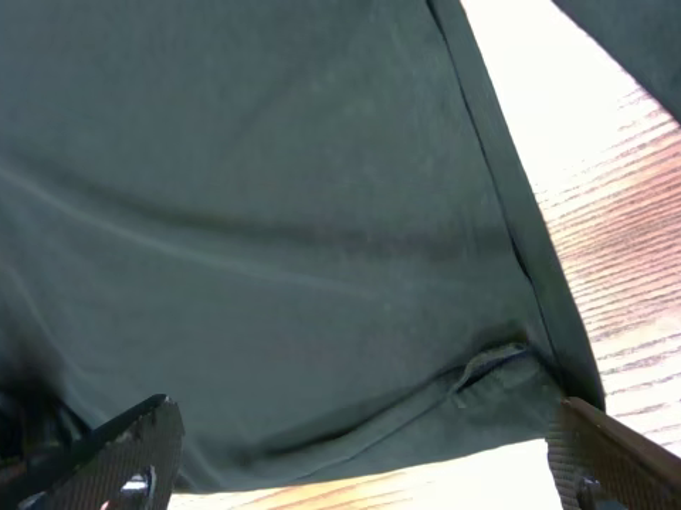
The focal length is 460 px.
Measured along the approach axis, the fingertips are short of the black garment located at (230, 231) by 17.8 cm.
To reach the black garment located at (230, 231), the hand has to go left.
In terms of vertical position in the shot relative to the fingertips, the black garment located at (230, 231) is further up.
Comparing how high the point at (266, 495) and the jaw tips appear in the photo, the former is lower.
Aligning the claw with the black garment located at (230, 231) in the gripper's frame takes 7.9 cm to the left and 2.9 cm down.
